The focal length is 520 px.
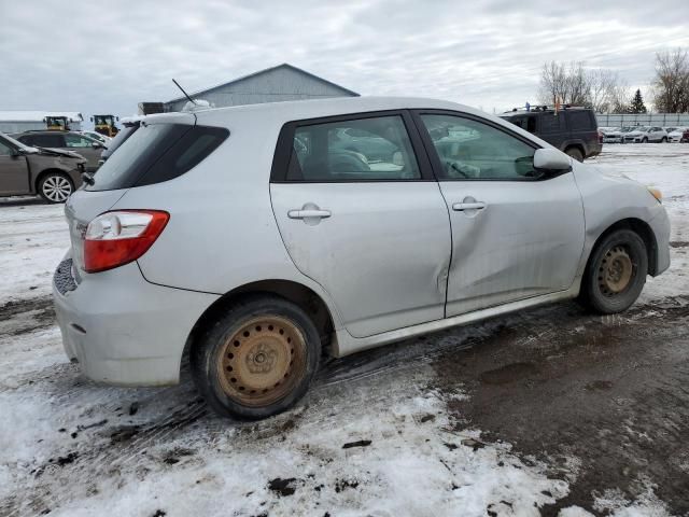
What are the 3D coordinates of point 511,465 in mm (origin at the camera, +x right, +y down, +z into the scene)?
(741, 918, 2281)

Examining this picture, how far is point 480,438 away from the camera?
249cm

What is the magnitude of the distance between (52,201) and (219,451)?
35.2 ft

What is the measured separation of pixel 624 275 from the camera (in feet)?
12.9

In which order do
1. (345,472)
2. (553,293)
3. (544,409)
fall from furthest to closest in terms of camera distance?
(553,293)
(544,409)
(345,472)

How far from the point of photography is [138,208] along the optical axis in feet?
7.70

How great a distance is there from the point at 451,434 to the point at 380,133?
1.70 meters

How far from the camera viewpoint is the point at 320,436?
8.38 ft

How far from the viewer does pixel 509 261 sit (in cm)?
323

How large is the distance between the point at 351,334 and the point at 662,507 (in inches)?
61.7

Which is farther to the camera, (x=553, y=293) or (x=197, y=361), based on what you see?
(x=553, y=293)

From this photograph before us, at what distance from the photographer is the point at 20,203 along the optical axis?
1179 centimetres

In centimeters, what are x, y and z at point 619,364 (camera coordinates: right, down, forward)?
(173, 67, 323)

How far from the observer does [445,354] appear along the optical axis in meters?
3.45

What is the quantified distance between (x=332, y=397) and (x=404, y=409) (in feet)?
1.38

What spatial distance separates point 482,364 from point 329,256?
1345mm

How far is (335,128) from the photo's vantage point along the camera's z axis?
2.86 metres

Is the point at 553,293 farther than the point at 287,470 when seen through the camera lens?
Yes

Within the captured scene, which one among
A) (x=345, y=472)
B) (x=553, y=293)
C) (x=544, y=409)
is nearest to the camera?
(x=345, y=472)

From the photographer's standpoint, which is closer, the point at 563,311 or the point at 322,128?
the point at 322,128

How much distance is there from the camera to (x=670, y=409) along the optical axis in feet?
8.84

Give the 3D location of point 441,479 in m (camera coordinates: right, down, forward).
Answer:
(0.42, 0.95, 2.20)

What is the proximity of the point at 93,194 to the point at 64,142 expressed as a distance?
522 inches
